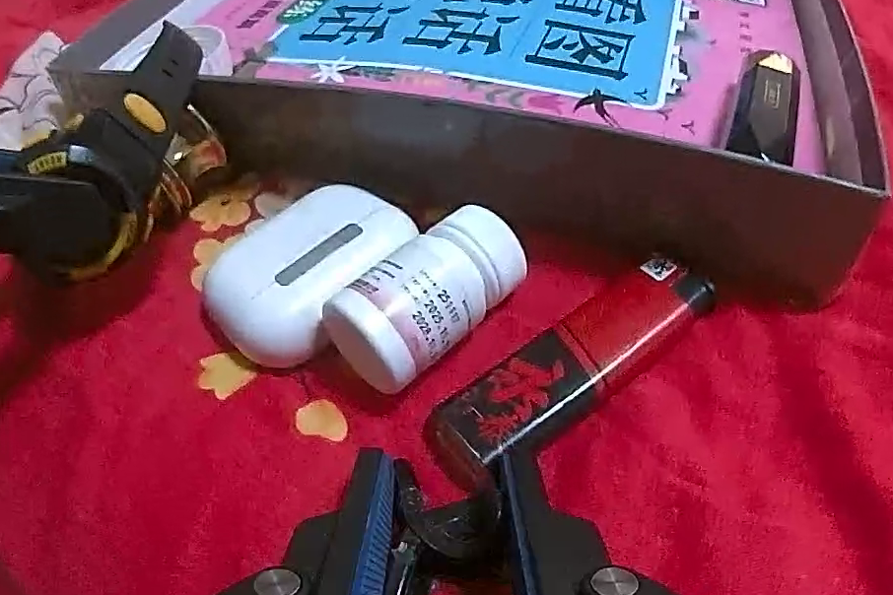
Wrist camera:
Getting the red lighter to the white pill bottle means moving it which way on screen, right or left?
left
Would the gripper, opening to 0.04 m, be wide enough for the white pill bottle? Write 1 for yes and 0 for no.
1
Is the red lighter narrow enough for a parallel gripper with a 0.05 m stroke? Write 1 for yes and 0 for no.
1
